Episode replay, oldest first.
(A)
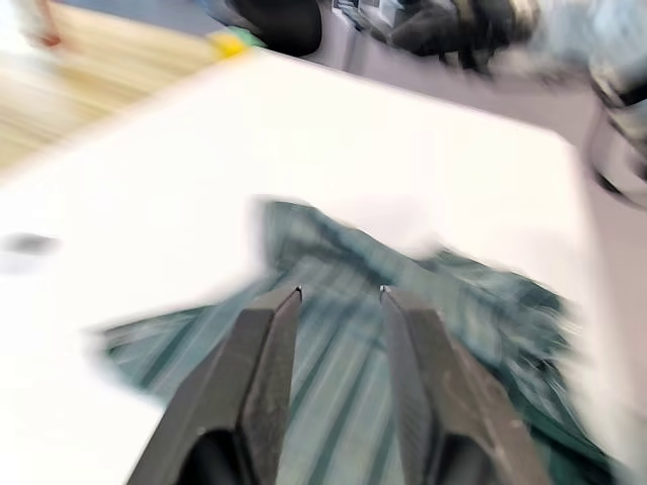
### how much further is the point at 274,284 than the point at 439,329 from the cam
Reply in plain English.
The depth of the point at 274,284 minus the depth of the point at 439,329 comes out to 23.3 cm.

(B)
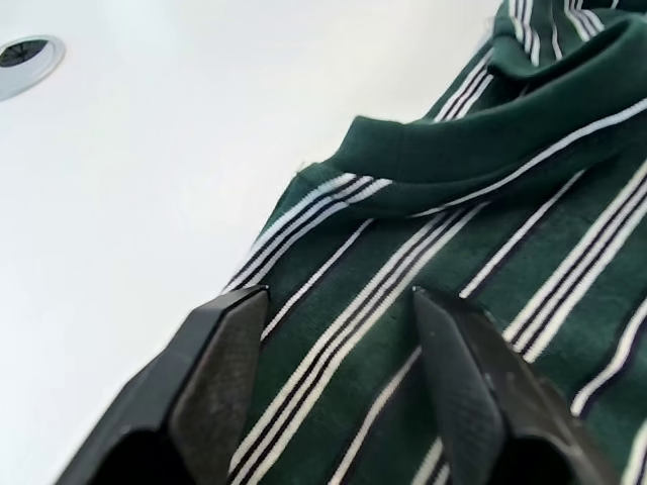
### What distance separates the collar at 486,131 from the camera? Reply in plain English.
The distance between the lens and the collar at 486,131 is 10.4 cm.

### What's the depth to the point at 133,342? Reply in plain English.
From where the picture was taken, the point at 133,342 is about 10.1 cm away.

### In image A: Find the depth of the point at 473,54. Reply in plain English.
The range from the camera to the point at 473,54 is 28.4 cm.

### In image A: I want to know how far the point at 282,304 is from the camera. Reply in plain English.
The point at 282,304 appears at a camera distance of 7.8 cm.

